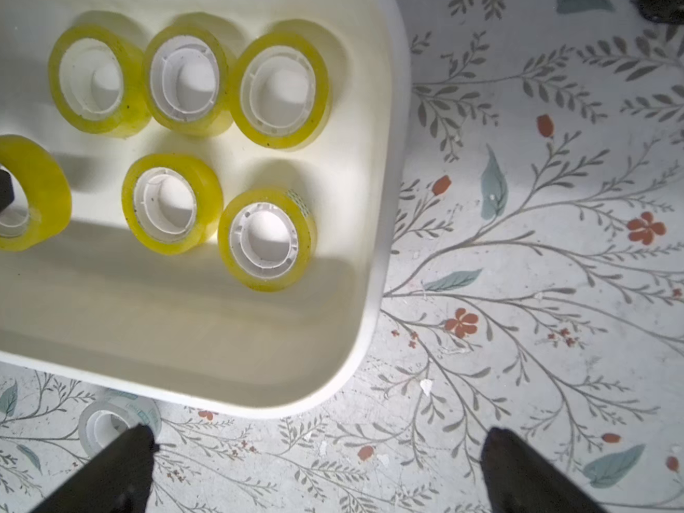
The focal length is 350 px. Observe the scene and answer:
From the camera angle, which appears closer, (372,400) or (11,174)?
(11,174)

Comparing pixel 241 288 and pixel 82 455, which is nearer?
pixel 241 288

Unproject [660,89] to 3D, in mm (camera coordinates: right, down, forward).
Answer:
(137, -67, 156)

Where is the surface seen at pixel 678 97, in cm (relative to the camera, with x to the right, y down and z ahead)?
(14.4, -6.4, 15.6)

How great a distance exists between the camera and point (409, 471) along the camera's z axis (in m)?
0.214

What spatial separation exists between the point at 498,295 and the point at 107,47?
228 millimetres

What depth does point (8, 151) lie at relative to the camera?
0.144 meters

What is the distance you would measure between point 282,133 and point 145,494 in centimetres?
13.5

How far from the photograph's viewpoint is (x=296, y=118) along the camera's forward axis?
0.172 meters

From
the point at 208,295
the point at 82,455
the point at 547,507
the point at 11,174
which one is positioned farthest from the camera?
the point at 82,455

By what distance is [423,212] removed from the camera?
179mm

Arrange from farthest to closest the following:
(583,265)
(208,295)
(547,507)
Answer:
1. (208,295)
2. (583,265)
3. (547,507)

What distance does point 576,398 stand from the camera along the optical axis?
0.191 m

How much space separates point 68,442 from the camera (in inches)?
9.56

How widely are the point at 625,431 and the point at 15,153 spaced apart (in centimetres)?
32.2

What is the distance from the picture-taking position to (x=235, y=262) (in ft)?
0.574

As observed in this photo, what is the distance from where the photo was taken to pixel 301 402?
5.30 inches

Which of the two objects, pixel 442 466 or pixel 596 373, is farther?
pixel 442 466

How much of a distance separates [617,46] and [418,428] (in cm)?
19.9

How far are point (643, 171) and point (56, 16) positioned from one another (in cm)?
30.1

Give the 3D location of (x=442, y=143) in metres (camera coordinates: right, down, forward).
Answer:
(0.048, -0.051, 0.171)

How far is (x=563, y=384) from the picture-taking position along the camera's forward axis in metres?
0.191

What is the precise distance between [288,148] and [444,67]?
3.19 inches
